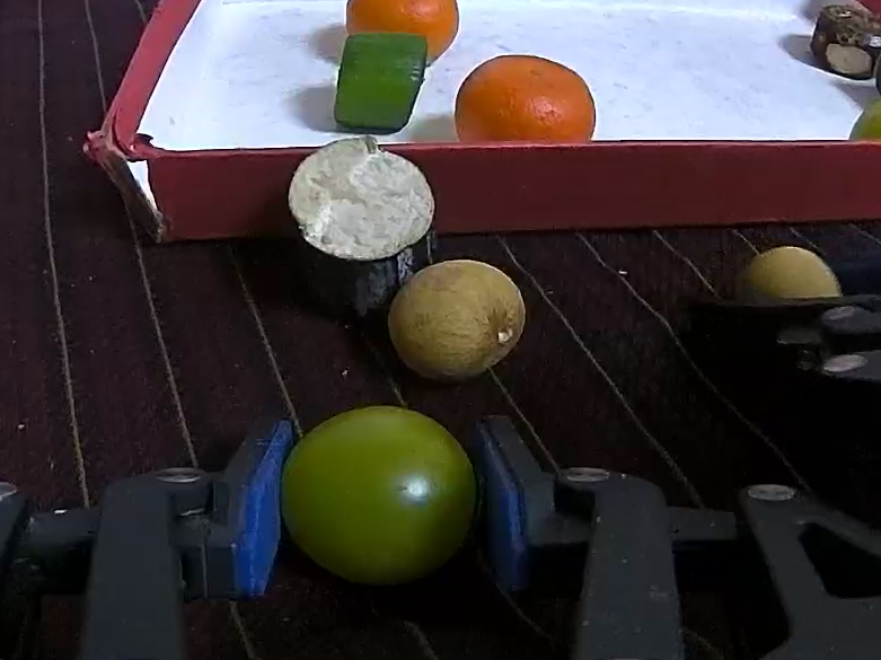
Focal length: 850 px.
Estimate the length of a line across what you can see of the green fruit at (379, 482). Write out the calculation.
True size ≈ 3.0 cm
Edges: (379, 406), (379, 586)
Apparent size = 586 - 406 = 180 px
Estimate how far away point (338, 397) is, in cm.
19.1
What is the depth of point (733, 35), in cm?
36.7
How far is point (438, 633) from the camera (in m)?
0.140
